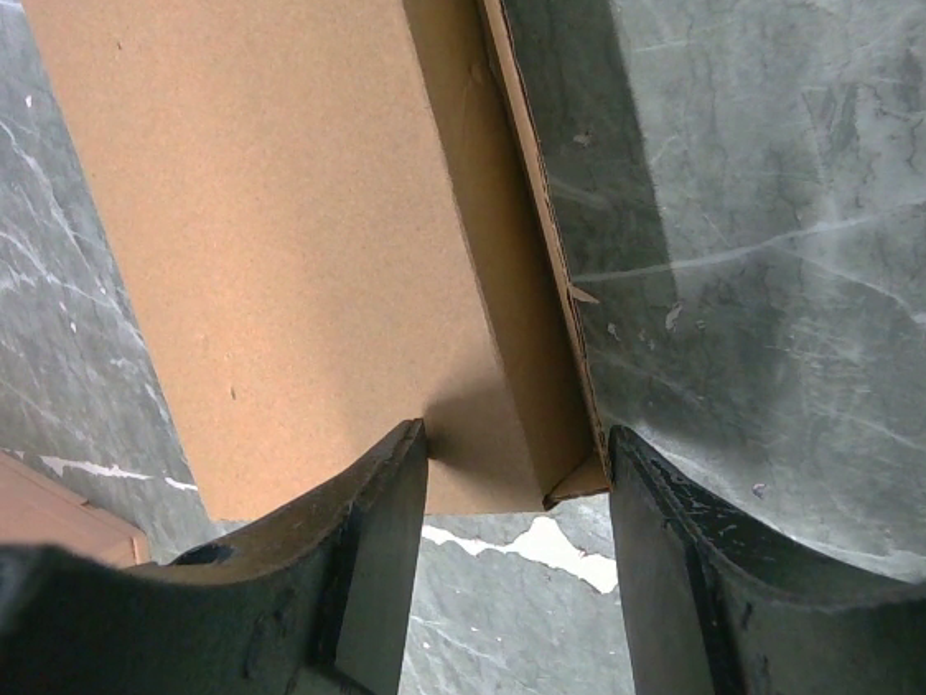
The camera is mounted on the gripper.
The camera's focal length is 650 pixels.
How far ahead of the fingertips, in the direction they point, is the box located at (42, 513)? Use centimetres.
Looks like 5.9 centimetres.
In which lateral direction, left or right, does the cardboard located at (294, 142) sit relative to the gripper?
left
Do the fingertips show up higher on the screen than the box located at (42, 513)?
Yes.
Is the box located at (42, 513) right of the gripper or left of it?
For the box located at (42, 513), it's left.
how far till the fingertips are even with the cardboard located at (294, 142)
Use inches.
2.0 inches forward.
